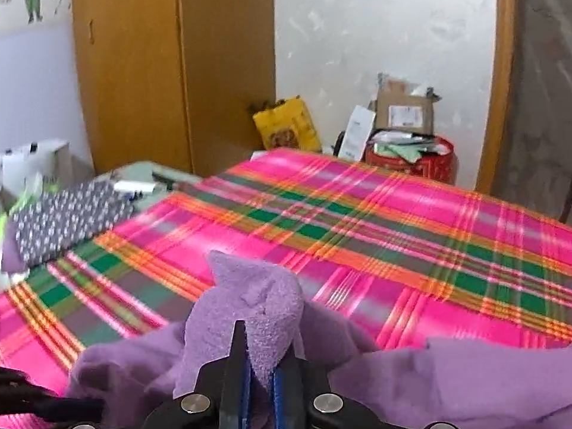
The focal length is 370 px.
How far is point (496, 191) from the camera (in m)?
1.353
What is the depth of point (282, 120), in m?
1.509
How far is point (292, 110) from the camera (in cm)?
151.2
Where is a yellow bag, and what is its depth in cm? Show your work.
Position in the image: (285, 125)
Endpoints: (262, 140), (311, 121)
Size in pixels = √((311 − 262)² + (140 − 121)²) = 53 px
Physical size ≈ 23.5 cm
Depth = focal length × physical size ÷ size in pixels = 370 × 23.5 ÷ 53 = 164.1 cm
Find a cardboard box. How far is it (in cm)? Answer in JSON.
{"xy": [398, 112], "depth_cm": 122.1}
